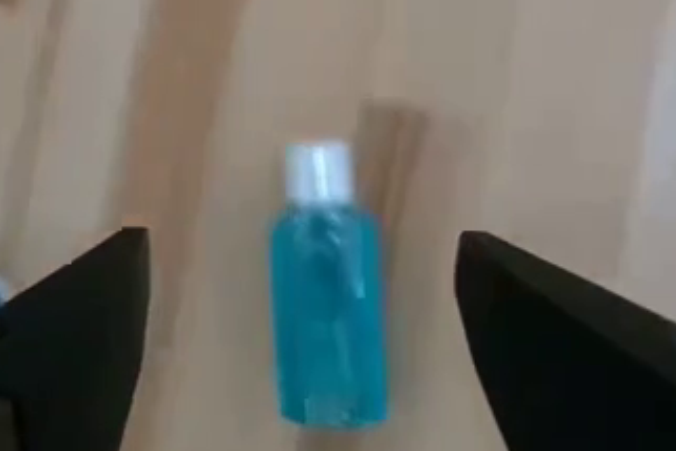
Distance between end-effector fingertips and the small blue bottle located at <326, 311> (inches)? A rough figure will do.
4 in in a straight line.
